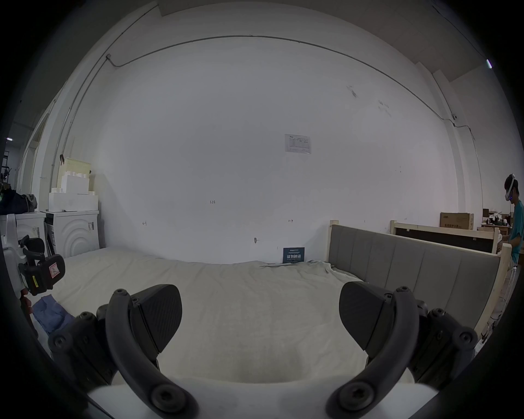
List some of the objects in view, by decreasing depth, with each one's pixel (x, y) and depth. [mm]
dark sign: [290, 255]; 1204 mm
white paper notice: [293, 143]; 1202 mm

